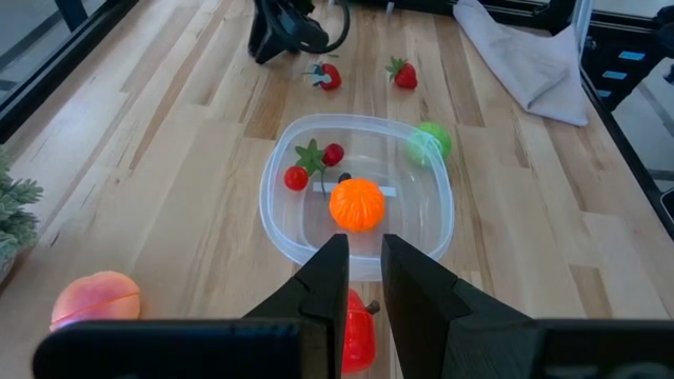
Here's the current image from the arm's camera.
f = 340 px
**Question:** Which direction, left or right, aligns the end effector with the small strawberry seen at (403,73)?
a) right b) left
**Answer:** a

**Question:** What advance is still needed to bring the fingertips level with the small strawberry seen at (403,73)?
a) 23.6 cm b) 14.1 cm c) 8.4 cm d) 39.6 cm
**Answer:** d

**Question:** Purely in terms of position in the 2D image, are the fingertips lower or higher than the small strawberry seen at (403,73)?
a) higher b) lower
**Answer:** b

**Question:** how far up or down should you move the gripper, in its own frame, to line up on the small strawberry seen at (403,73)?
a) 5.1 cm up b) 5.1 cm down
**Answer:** a

